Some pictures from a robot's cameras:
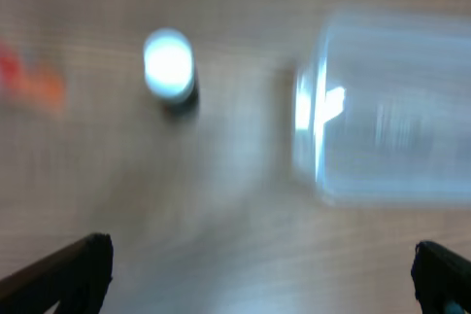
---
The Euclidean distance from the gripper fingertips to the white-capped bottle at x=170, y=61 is 0.13 m.
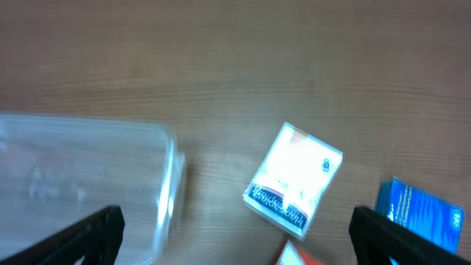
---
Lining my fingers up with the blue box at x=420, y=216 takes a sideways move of 0.21 m right.
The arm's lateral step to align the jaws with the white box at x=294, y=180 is 0.07 m right.
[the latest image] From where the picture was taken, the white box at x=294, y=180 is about 0.28 m away.
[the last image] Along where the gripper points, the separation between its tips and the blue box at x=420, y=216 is 0.14 m.
